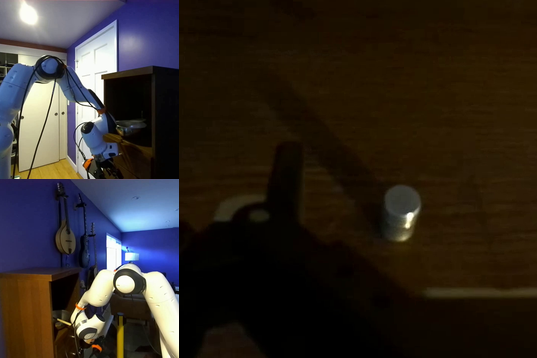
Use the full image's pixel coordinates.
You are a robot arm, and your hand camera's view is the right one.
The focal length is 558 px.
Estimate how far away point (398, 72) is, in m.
0.24
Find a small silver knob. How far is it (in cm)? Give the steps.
Position in the image: (403, 210)
Edges: (381, 211), (418, 215)
Size in pixels = sqrt((418 - 381)^2 + (215 - 211)^2) = 37 px
Physical size: about 1.2 cm
Depth = focal length * physical size / size in pixels = 558 * 1.2 / 37 = 18.1 cm
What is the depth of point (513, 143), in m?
0.21
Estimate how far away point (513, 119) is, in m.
0.22
